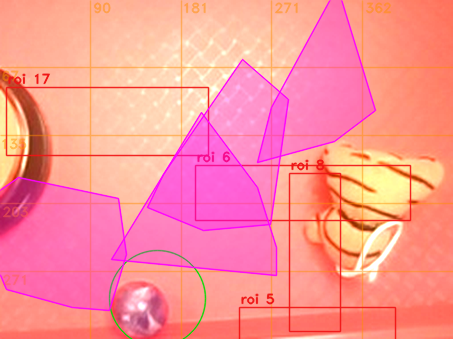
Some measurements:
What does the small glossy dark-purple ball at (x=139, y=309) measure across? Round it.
1 inch
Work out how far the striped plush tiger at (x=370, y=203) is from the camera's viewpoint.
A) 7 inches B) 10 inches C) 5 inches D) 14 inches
B
